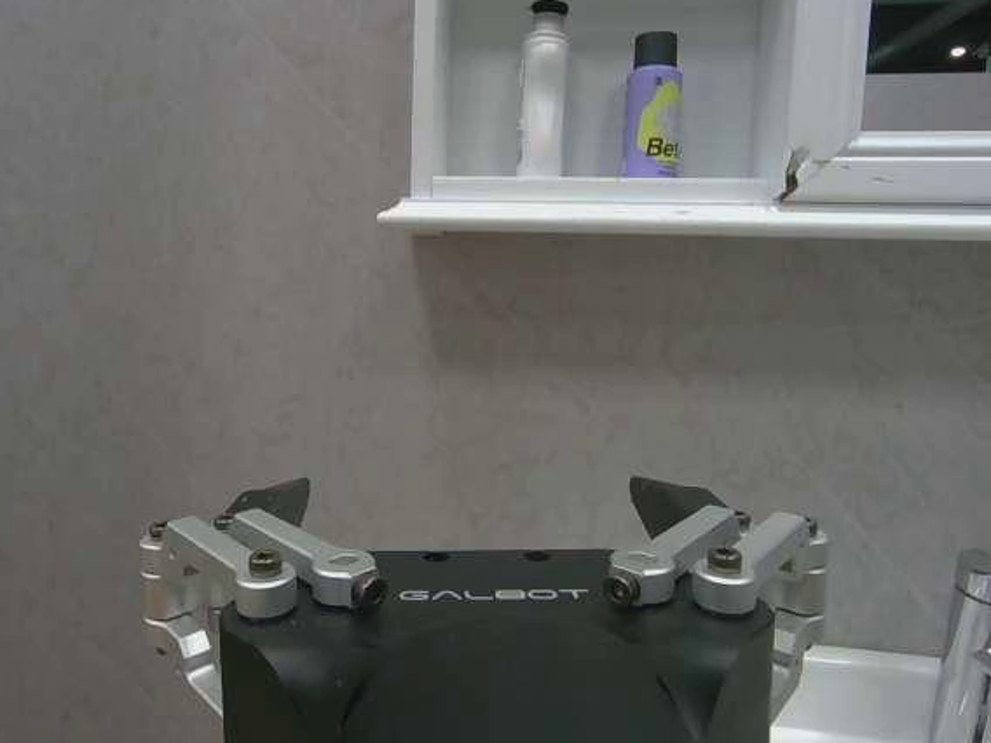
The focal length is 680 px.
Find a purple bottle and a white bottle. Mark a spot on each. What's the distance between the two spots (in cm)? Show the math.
Purple bottle: at (658, 105), depth ≈ 54.1 cm
White bottle: at (541, 89), depth ≈ 55.1 cm
Gap across the image ≈ 9.3 cm
Depth gap = 55.1 - 54.1 = 1.0 cm
Distance = √(gap across the image² + depth gap²) = √(9.3² + 1.0²) = 9.4 cm
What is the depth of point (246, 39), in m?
0.646
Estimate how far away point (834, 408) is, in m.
0.593
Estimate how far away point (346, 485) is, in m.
0.671
